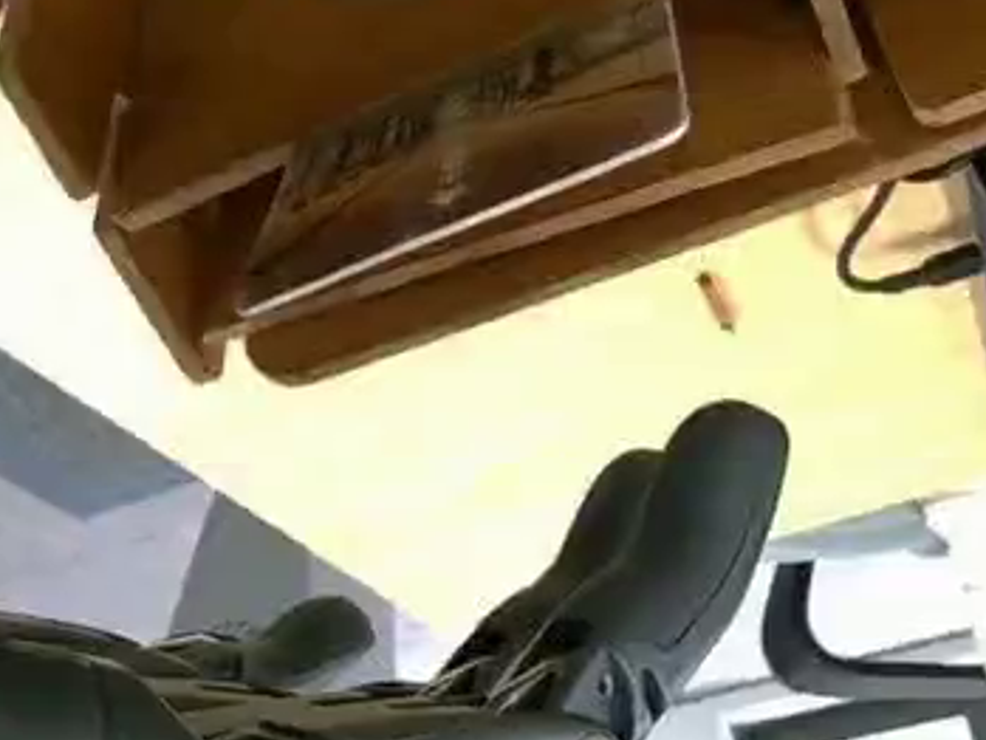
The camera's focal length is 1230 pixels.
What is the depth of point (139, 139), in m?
0.18
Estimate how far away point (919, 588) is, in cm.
309.5
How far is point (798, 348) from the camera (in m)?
0.47
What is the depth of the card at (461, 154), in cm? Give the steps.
Real size ≈ 5.7 cm
Edge pixels: (250, 250), (680, 56)
Size in pixels = sqrt((680 - 250)^2 + (250 - 56)^2) = 472 px
Depth = focal length * real size / size in pixels = 1230 * 5.7 / 472 = 14.9 cm
